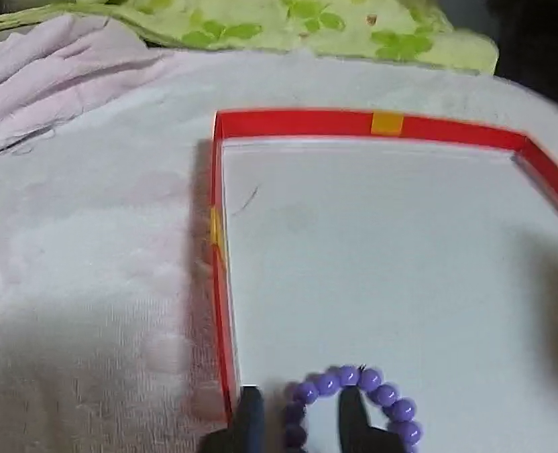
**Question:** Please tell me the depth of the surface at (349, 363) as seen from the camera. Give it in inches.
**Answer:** 6 inches

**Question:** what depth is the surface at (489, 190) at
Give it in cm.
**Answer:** 27 centimeters

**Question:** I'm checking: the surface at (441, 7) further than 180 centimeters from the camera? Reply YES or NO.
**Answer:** NO

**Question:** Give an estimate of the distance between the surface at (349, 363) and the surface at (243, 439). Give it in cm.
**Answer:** 8 centimeters

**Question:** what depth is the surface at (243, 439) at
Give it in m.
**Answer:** 0.09 meters

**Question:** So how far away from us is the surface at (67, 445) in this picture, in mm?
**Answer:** 133 millimeters

